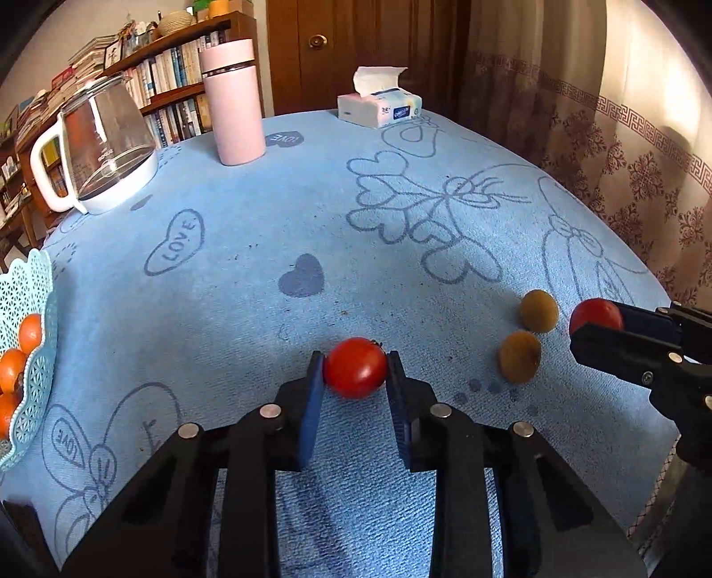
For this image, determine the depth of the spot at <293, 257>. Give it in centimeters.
about 18.5 centimeters

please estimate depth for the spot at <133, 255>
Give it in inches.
about 7.3 inches

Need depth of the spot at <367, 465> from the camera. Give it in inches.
about 4.0 inches

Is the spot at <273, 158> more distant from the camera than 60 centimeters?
no

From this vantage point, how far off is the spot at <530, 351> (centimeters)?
about 11.8 centimeters

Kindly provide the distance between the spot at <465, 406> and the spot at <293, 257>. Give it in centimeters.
about 14.2 centimeters

